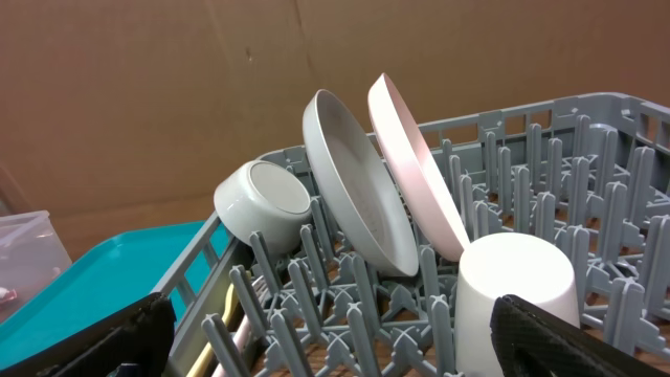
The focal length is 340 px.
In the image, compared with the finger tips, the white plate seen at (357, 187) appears higher.
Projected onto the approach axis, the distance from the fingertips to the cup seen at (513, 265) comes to 0.080 m.
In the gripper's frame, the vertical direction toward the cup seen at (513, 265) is down.
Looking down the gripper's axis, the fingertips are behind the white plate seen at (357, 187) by 0.230 m.
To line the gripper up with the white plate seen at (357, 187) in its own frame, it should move 0.023 m to the right and 0.068 m down.
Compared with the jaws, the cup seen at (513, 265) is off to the right.
